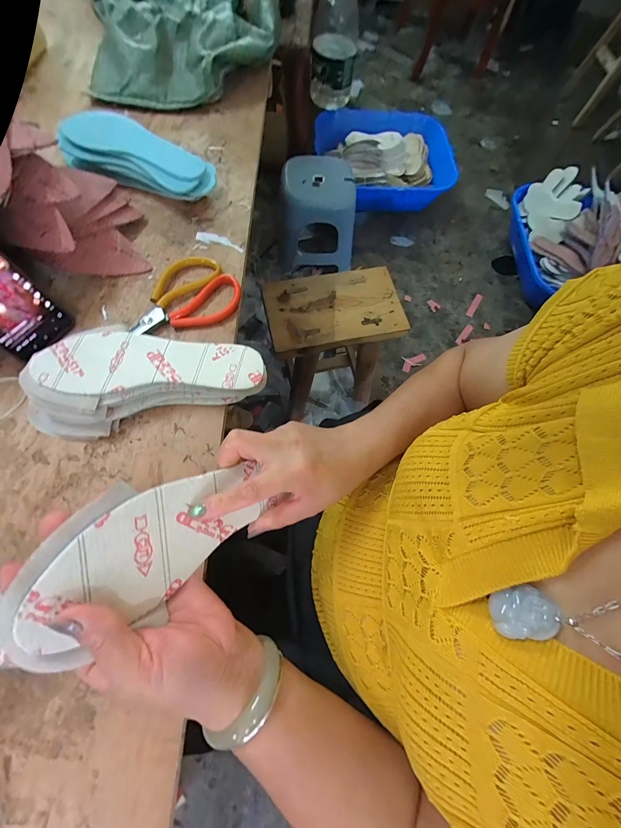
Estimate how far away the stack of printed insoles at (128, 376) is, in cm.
35.2
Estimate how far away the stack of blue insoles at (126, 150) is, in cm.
47.2
